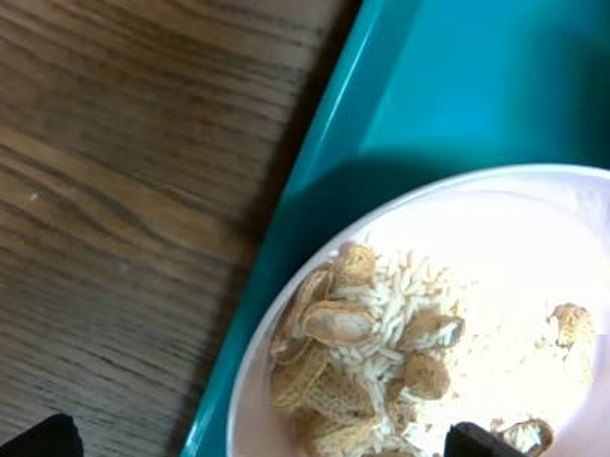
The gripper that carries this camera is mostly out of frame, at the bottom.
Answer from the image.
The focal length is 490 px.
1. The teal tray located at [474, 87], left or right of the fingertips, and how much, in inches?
2.2 in right
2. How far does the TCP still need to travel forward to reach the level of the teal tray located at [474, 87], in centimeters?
6.8 cm
